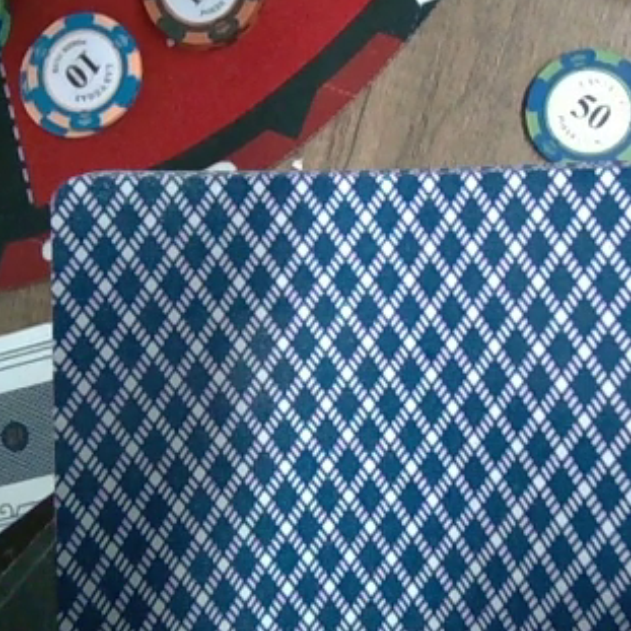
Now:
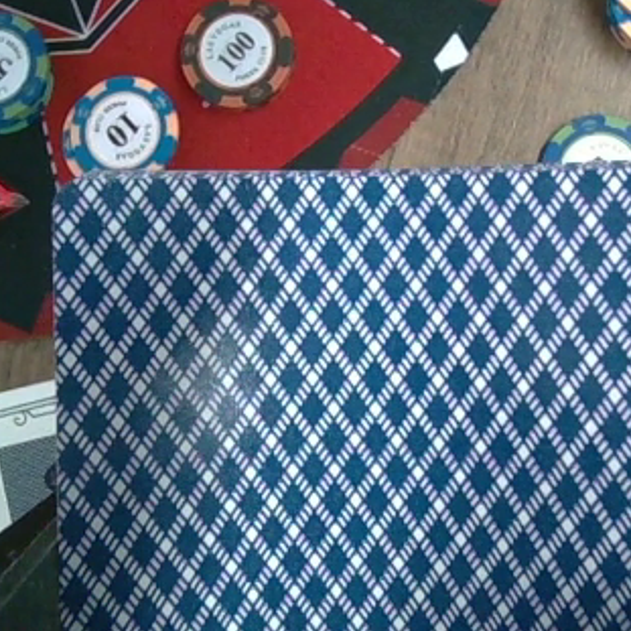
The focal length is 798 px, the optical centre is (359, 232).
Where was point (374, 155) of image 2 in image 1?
[348, 94]
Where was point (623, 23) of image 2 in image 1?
out of view
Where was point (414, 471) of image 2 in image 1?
moved
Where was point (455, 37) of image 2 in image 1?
out of view
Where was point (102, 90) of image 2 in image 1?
[60, 28]
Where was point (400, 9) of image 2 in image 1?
out of view
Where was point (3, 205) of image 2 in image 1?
out of view
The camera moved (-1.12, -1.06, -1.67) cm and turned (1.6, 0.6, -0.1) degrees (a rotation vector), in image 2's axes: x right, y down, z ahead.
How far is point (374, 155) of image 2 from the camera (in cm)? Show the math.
Match in image 1: (348, 94)
Lens distortion: small
Corrected for the turn = (348, 94) rotated by (-1.6, -0.6, 0.1) degrees = (340, 117)
Shift in y = 117 - 155 = -38 px
Pixels from centre = 117 - 232 = -115 px
Depth = (focal length × move down - pixels from centre × move ahead) / shift = (798 × (-1.06) - (-115) × (-1.67)) / (-38) = (-845.88 - 192.05) / (-38) = -1037.93 / (-38) = 27.3 cm
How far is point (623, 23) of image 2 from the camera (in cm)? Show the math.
Match in image 1: out of view, so can't triangulate
Estimated depth ≈ 26.2 cm
